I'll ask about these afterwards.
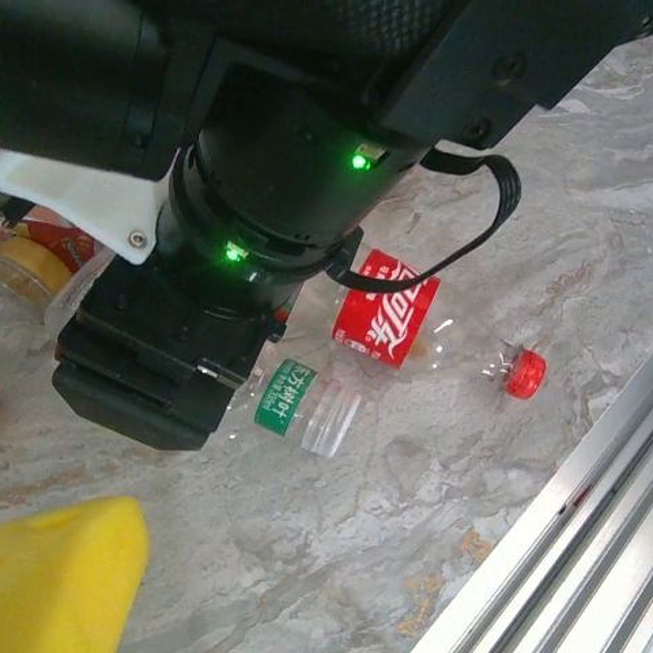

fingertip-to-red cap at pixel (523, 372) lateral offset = Right 7 centimeters
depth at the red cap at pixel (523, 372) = 32 centimeters
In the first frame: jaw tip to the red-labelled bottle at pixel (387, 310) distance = 21 centimeters
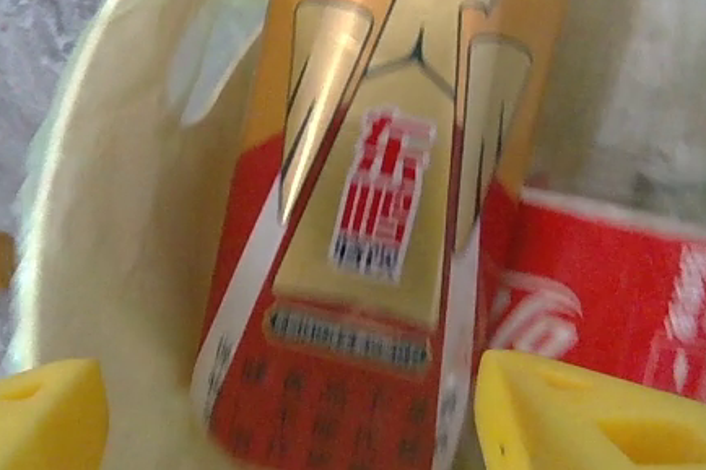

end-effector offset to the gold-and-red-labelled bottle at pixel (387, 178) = Right 2 centimeters / up 1 centimeter / forward 4 centimeters
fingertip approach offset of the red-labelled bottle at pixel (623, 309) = 3 centimeters
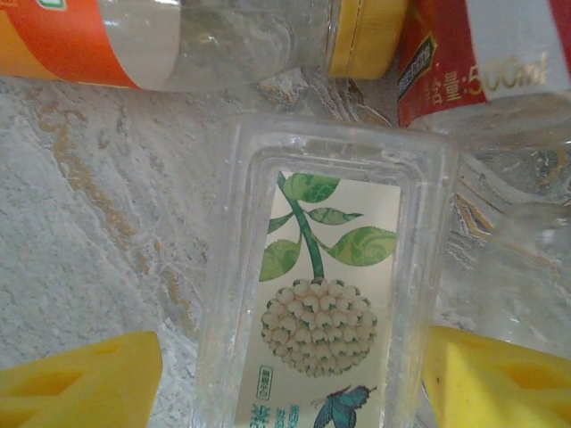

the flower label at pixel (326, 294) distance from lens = 7 centimeters
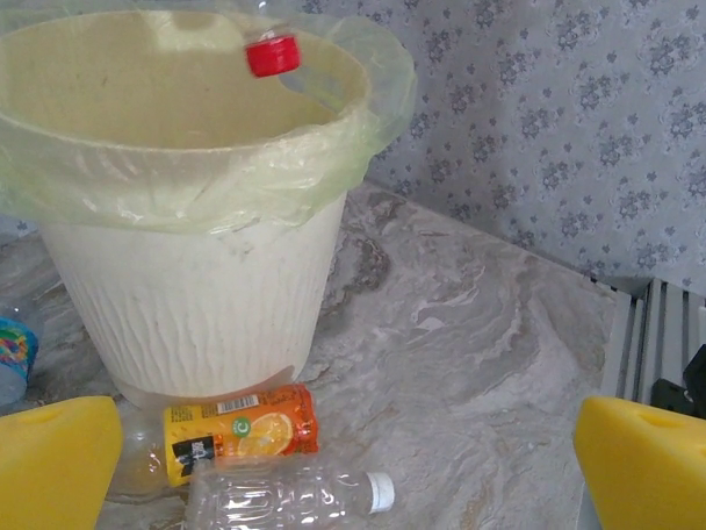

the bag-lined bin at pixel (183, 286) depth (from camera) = 29 centimeters
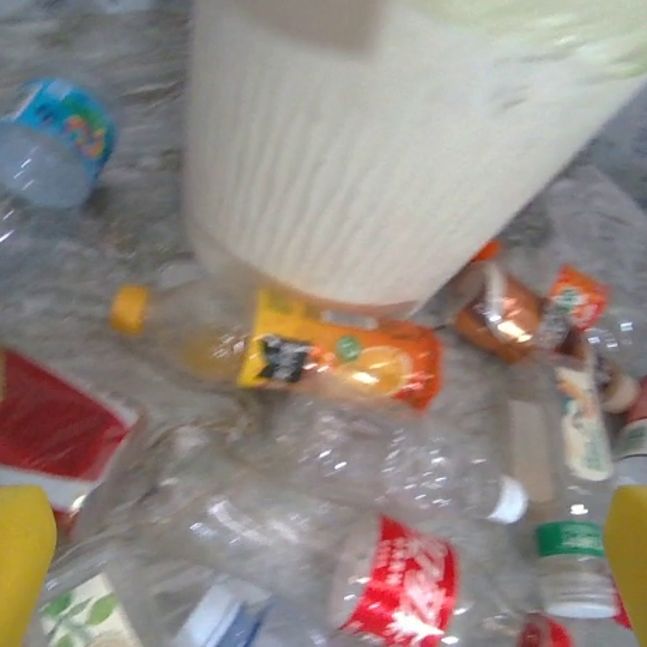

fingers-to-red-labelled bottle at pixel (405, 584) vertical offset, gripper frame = Down 16 centimeters
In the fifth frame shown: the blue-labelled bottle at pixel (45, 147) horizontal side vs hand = Left
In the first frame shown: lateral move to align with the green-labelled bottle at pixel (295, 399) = Left 6 centimeters
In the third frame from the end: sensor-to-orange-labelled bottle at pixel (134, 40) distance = 9 centimeters
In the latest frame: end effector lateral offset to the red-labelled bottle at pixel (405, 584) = Right 4 centimeters
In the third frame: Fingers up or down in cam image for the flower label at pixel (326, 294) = Up
